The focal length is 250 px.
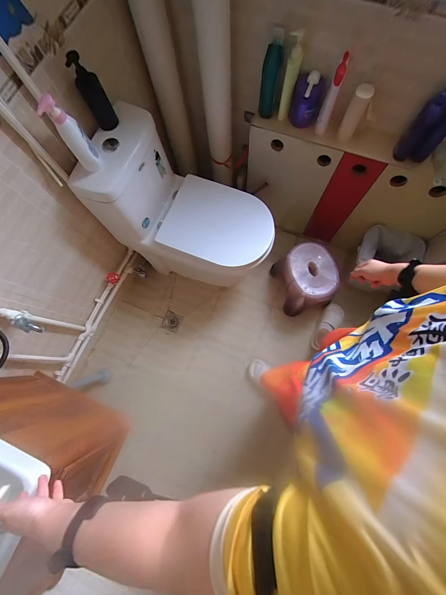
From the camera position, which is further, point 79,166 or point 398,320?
point 79,166

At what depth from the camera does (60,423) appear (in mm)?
756

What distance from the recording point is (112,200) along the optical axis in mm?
793

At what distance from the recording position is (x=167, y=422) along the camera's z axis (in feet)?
4.011

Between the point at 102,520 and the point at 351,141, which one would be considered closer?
the point at 102,520

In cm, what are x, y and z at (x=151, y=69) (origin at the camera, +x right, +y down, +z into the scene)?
(-24.0, -75.9, 83.0)

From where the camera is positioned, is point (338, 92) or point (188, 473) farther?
point (188, 473)

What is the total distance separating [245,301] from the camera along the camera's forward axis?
1345 millimetres

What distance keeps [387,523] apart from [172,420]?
4.076ft

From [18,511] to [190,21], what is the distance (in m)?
1.055

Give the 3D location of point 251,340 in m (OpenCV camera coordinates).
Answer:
(0.151, 0.227, 1.316)

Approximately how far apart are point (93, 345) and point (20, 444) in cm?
78.3

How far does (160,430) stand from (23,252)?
951mm

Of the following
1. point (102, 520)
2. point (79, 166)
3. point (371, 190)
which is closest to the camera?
point (102, 520)

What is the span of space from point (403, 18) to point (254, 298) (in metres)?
1.053

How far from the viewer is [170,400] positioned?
124.1cm

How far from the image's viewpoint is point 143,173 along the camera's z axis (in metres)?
0.872

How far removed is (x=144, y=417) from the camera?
3.940 ft

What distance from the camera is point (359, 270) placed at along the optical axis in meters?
0.650

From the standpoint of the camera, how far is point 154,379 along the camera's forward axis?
4.068ft

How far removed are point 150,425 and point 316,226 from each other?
1265 millimetres

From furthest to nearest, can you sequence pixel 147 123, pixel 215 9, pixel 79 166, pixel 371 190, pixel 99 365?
1. pixel 99 365
2. pixel 371 190
3. pixel 147 123
4. pixel 79 166
5. pixel 215 9

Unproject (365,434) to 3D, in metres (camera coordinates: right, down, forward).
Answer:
(0.118, 0.114, 0.207)
